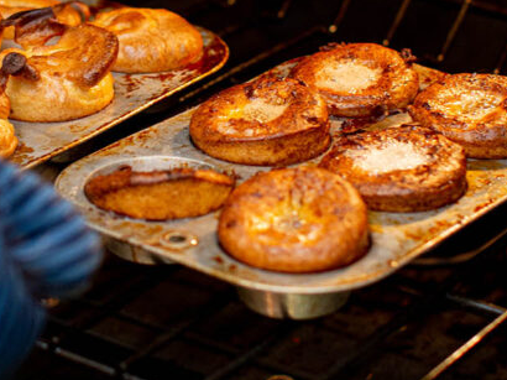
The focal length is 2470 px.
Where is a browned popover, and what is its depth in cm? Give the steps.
Position in the image: (160, 191)
Edges: (85, 191), (231, 190)
Span in the image = √((231 − 85)² + (191 − 190)²) = 146 px
True span ≈ 7.2 cm
Distance = focal length × true span ÷ span in the image = 2470 × 7.2 ÷ 146 = 121.8 cm
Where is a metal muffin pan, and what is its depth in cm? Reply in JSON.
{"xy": [94, 123], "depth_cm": 133.8}
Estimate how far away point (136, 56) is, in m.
1.396
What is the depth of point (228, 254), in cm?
118.3
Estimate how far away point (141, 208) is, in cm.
121.8
